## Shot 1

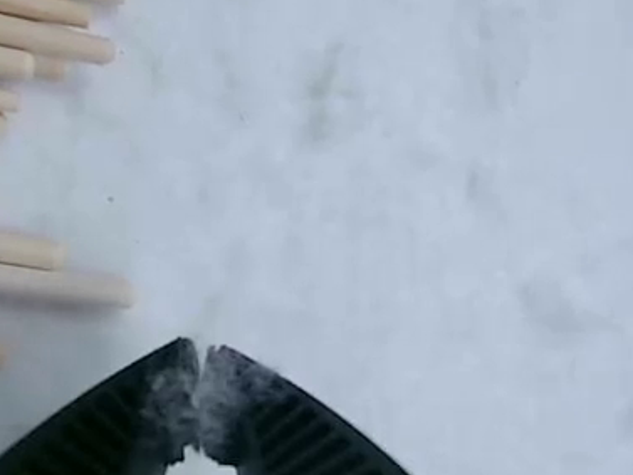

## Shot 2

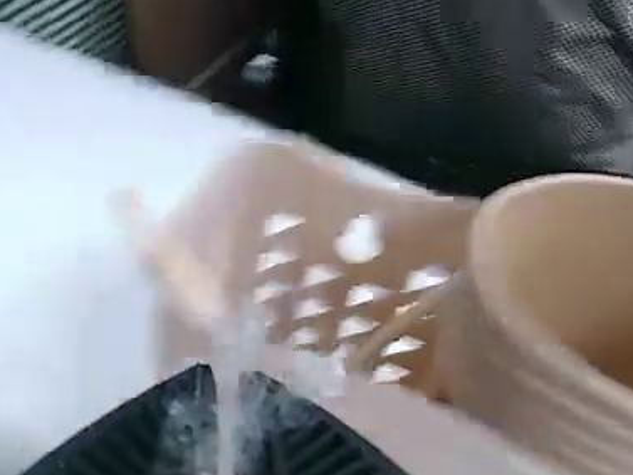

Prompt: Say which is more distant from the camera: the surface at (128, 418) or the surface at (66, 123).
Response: surface at (66, 123)

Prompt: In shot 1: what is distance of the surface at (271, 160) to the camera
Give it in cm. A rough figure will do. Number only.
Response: 17

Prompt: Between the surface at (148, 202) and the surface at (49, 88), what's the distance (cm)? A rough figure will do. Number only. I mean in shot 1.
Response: 3

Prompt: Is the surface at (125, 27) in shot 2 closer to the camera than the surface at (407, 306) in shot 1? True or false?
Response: false

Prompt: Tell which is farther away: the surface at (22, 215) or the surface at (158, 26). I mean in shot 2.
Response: surface at (158, 26)

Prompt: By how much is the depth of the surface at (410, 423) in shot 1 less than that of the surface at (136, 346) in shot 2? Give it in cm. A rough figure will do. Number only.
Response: 18

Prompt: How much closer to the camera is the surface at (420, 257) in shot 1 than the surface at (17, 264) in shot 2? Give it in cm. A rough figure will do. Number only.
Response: 19

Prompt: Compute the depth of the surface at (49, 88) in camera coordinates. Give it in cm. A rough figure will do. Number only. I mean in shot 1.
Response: 16

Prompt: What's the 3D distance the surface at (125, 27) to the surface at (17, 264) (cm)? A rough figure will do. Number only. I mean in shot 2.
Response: 95

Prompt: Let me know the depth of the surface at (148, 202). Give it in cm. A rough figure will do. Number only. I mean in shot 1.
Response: 16

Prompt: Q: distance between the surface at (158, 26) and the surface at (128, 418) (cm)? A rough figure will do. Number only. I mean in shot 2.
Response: 126

